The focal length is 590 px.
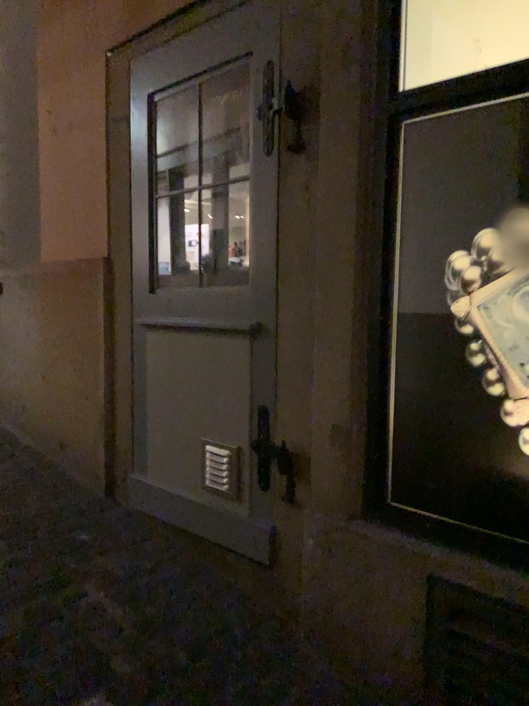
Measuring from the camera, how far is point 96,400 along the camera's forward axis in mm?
2764

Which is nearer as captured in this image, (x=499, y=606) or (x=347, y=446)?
(x=499, y=606)

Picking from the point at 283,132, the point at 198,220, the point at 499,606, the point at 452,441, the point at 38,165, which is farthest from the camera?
the point at 452,441

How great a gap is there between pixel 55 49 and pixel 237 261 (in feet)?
5.52

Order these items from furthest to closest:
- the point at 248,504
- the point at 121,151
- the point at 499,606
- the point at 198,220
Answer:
1. the point at 121,151
2. the point at 198,220
3. the point at 248,504
4. the point at 499,606

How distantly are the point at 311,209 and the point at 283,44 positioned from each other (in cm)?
54

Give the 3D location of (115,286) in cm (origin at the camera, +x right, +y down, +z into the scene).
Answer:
(-66, -26, 263)

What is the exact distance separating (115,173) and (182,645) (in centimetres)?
190

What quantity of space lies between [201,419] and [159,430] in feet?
0.93

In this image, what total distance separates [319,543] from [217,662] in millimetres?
454

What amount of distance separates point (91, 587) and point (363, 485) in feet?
3.34

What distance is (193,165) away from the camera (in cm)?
233

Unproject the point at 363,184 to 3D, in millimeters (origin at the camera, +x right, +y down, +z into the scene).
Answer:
(285, -455, 1667)

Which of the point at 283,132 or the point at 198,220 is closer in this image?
the point at 283,132

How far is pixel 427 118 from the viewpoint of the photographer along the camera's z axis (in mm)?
1618

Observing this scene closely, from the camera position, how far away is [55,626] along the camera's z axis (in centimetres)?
182

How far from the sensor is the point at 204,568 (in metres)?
2.19

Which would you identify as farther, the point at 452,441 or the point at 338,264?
the point at 452,441

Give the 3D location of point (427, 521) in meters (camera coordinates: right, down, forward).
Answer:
(0.45, 0.48, 1.62)

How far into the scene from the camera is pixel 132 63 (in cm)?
245

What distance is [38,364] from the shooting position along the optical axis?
3.19 meters

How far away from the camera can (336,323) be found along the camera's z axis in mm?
1748

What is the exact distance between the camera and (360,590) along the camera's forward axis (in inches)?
66.5
